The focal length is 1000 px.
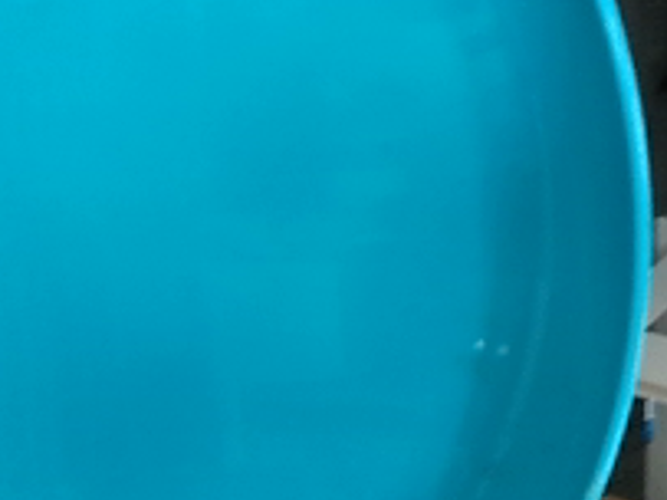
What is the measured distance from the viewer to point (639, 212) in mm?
112

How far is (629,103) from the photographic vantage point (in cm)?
10.9

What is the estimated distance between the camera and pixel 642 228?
4.42 inches

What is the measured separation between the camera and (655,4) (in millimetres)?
1883
